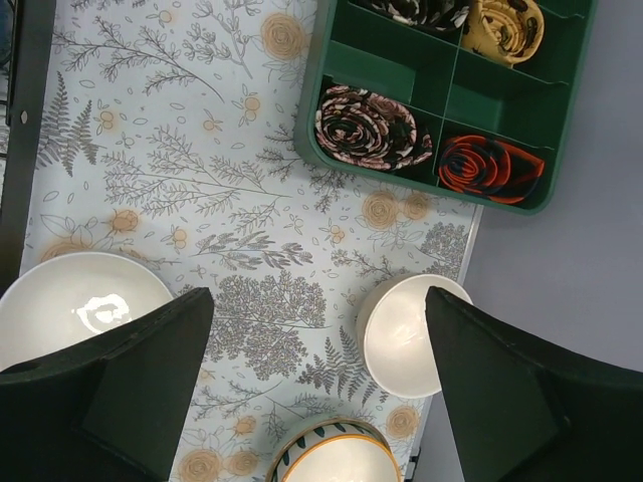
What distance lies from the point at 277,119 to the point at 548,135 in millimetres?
249

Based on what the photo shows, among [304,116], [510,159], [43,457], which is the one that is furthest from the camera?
[510,159]

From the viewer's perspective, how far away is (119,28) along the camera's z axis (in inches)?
12.06

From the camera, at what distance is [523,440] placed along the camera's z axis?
0.252 feet

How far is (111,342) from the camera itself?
9.0 centimetres

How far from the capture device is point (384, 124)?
32.8 centimetres

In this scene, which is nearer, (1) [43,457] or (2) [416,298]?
(1) [43,457]

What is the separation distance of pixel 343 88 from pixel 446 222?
19.7 cm

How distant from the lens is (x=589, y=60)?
37.5 centimetres

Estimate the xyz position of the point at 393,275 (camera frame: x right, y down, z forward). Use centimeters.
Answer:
(7.4, 3.1, 41.0)

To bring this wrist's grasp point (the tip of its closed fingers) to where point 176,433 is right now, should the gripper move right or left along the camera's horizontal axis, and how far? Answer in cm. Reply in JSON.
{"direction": "left", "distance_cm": 4.1}

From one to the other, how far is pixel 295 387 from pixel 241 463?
0.297 ft

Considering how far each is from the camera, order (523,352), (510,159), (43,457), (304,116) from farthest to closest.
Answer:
1. (510,159)
2. (304,116)
3. (523,352)
4. (43,457)

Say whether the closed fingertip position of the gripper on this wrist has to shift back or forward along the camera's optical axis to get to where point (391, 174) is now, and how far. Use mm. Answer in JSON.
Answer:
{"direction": "forward", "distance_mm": 164}

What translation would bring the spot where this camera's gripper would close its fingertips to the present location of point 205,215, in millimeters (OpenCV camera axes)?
(-100, -45, 195)

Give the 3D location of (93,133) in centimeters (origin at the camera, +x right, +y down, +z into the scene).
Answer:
(-18.1, -8.9, 31.0)

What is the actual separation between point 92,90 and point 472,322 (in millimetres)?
330

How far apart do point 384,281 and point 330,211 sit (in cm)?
8.5

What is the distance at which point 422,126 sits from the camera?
340mm

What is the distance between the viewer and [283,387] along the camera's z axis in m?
0.388

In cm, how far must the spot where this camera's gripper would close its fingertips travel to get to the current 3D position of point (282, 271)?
22.6

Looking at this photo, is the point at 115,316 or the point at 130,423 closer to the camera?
the point at 130,423

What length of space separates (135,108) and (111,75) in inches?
1.16

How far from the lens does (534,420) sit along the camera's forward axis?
7.3 cm

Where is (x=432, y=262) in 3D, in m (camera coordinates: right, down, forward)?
(0.119, 0.018, 0.423)

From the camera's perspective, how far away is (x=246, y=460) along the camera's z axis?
0.385 m
